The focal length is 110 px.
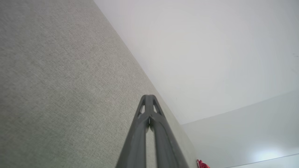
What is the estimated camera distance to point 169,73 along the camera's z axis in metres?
0.636

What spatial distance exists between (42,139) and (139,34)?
19.92 inches

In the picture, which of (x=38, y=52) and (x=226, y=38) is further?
(x=226, y=38)

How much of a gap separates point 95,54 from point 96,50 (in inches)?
0.59

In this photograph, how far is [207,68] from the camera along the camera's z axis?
59.3 centimetres

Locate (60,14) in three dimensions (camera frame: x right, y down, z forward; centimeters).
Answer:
(-16.4, -12.5, 21.0)

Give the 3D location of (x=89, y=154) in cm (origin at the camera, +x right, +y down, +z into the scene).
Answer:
(-7.9, 10.1, 15.2)

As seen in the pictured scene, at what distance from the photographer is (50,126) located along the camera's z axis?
12.9 centimetres

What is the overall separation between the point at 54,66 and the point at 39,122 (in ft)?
0.251

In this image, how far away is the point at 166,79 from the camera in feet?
2.179

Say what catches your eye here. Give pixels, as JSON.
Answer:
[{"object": "garment", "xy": [202, 164]}]

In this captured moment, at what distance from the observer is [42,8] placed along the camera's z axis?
181mm

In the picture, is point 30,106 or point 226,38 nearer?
point 30,106

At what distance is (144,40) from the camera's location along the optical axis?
0.549 meters

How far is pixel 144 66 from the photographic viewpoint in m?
0.625

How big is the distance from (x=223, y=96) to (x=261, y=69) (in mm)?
233

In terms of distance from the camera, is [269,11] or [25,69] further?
[269,11]

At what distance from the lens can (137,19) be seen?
1.648ft
